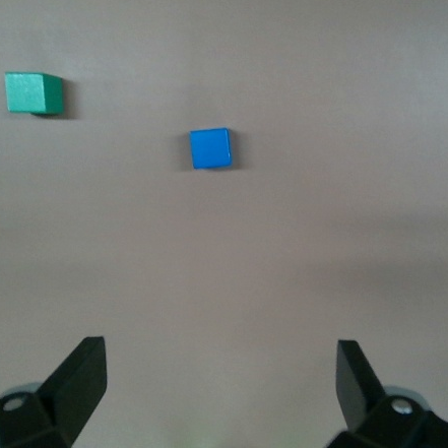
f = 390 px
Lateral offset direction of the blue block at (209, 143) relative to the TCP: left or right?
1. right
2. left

2

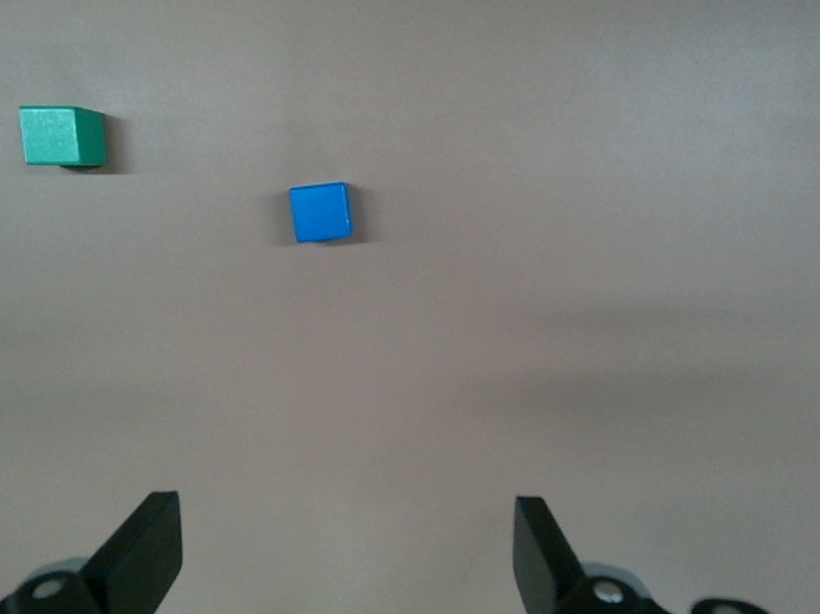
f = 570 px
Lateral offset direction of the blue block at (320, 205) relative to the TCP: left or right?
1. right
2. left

2

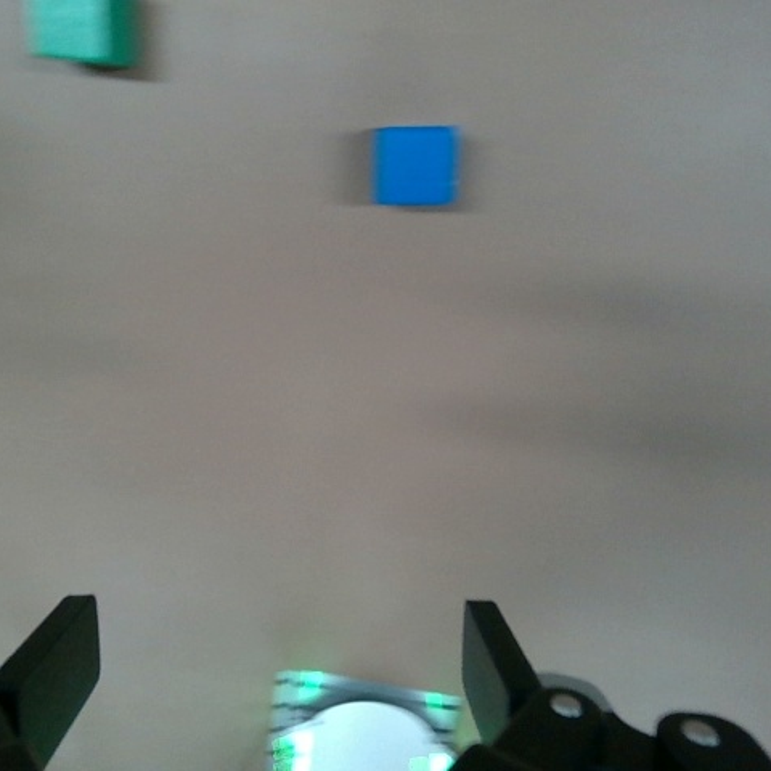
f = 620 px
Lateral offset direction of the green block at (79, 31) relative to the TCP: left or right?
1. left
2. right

1

